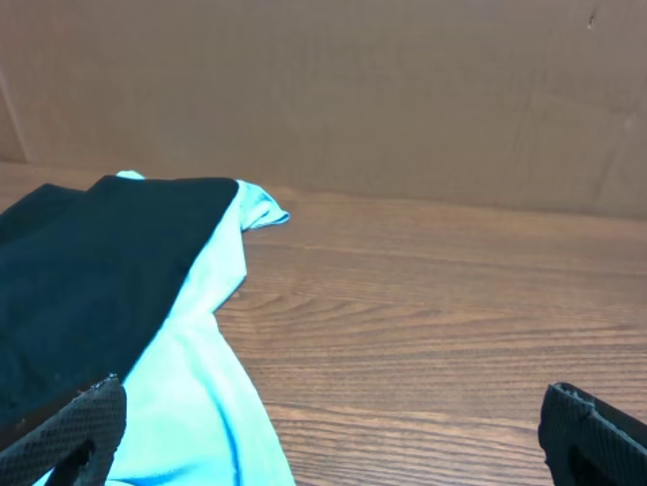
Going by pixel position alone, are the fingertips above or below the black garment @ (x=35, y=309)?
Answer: below
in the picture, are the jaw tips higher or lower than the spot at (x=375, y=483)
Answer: higher
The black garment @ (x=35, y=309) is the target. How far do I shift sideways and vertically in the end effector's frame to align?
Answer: left: 22.2 centimetres; down: 11.3 centimetres
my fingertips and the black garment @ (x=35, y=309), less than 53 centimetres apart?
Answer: yes
